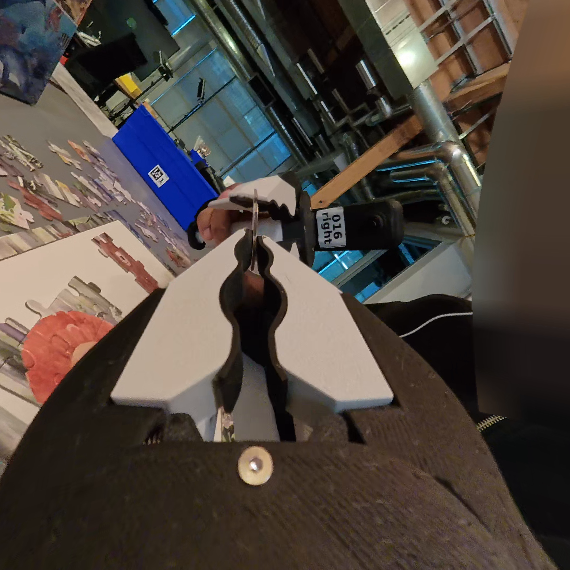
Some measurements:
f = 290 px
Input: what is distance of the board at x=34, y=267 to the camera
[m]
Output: 0.168 m.
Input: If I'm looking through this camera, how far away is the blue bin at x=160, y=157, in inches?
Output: 23.6 in.
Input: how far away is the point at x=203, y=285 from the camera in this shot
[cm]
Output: 9.6 cm.
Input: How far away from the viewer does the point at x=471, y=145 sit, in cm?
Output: 320.0 cm.
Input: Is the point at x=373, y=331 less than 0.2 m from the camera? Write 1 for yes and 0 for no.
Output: 1
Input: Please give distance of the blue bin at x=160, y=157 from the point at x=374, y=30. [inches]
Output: 106.0 in.
